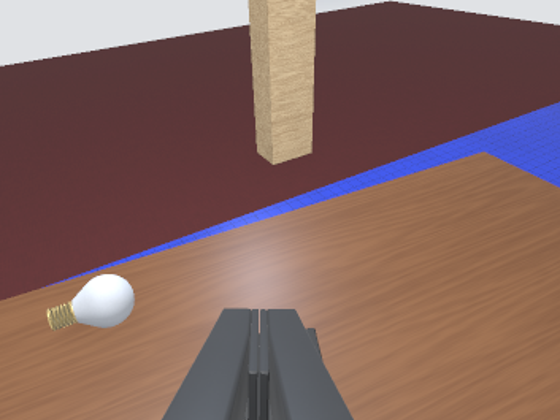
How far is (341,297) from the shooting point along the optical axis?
262 mm

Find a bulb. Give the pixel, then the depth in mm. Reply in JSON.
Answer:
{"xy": [95, 305], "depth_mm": 224}

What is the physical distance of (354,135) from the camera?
2.18 m

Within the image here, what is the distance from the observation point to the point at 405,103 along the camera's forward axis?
99.44 inches

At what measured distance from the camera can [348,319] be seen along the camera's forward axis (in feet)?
0.81

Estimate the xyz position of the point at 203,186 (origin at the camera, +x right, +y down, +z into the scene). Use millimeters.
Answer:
(-342, -106, 1792)

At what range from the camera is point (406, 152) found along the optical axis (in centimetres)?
200.0

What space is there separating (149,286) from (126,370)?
0.06 metres

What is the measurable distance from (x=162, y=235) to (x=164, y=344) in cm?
133.0

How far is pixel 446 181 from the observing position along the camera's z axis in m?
0.37

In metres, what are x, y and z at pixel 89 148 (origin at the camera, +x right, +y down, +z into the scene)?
(-1.041, -0.338, 2.144)

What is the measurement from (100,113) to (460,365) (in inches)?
108.56

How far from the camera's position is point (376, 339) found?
23.5 centimetres

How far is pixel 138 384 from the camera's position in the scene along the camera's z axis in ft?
0.70
